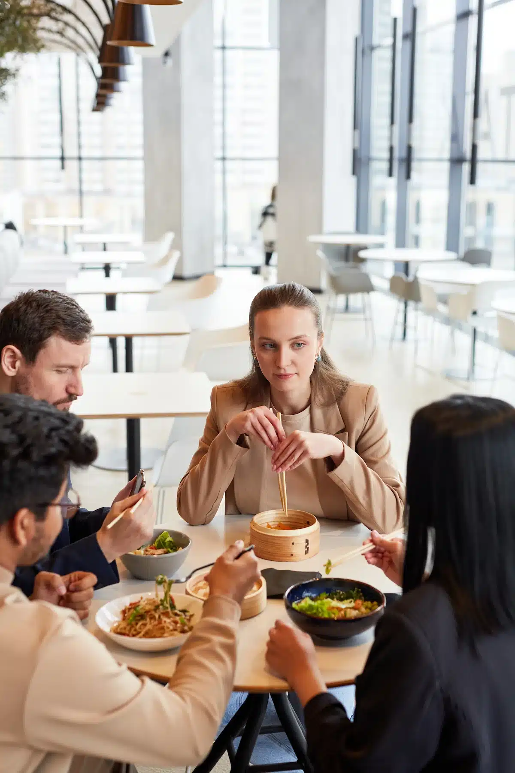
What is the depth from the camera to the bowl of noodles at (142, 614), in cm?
153.2
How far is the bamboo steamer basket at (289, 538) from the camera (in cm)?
186.7
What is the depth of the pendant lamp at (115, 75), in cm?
509.0
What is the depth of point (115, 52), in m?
4.746
